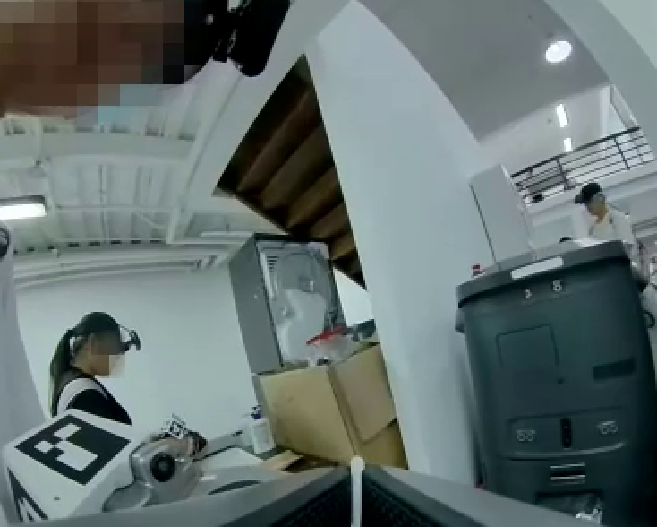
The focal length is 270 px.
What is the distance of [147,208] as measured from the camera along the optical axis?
242.0 centimetres

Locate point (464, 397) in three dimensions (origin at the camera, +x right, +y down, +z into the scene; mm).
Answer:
(557, 527, 924)

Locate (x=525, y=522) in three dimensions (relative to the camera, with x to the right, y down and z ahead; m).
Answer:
(0.051, 0.065, 0.038)

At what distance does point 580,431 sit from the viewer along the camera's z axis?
0.44m

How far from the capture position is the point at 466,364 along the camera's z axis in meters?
1.01

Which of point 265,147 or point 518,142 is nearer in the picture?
point 265,147

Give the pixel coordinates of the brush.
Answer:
[357,499]

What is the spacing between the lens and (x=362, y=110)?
116.0 centimetres

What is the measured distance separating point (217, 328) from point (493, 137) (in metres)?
5.80

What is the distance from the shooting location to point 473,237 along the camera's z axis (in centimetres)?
153.3

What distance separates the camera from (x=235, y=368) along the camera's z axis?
3.06 m

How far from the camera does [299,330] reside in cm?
158.9

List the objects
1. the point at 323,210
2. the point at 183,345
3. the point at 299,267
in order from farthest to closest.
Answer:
the point at 183,345, the point at 323,210, the point at 299,267

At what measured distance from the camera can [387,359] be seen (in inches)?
32.89

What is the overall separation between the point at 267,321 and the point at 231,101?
126.4cm

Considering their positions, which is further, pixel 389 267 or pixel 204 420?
pixel 204 420

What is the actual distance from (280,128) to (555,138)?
17.373 feet

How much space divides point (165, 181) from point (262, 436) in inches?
85.94
